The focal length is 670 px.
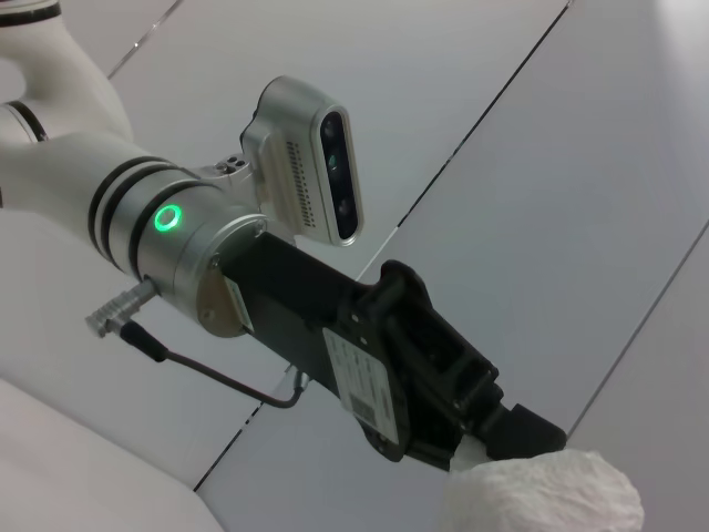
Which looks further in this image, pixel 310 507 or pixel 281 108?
pixel 310 507

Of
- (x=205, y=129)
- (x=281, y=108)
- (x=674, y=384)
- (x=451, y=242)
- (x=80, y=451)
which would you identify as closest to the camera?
(x=281, y=108)

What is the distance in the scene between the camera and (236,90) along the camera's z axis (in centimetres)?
78.2

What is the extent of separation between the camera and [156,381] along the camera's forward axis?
2.639 ft

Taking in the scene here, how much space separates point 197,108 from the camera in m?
0.76

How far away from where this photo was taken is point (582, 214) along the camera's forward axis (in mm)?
761

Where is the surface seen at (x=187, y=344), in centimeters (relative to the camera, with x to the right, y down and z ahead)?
(-21.1, 9.3, 81.5)

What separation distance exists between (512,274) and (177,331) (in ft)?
1.31

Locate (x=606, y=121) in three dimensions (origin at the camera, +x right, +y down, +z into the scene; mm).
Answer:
(301, -180, 833)

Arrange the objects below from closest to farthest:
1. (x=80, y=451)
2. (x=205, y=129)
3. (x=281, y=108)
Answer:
1. (x=281, y=108)
2. (x=80, y=451)
3. (x=205, y=129)

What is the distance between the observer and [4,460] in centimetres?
51.7

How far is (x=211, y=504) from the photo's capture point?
834 mm

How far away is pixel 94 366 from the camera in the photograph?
2.494ft

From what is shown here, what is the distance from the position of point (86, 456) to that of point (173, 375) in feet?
0.52

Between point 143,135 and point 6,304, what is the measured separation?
22.6cm

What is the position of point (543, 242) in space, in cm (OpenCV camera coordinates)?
(20.8, -2.9, 77.0)

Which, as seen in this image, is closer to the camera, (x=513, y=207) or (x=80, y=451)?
(x=80, y=451)

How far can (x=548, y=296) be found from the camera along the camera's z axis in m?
0.72

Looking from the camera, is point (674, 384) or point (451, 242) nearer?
point (674, 384)

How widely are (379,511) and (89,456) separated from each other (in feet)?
0.97

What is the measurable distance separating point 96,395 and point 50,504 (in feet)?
0.91

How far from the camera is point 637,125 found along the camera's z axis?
0.80m

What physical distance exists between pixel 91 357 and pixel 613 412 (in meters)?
0.55
